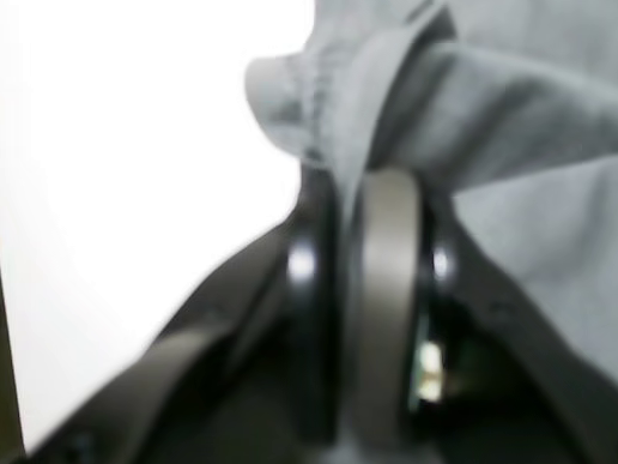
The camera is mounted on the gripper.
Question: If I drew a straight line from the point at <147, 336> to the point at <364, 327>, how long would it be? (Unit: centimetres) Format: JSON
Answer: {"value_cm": 15.2}

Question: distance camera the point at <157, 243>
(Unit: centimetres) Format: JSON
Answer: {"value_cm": 22.4}

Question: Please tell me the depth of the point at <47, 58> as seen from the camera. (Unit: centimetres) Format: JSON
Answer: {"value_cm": 23.8}

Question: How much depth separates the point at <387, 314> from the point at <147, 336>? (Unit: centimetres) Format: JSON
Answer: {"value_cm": 13.8}

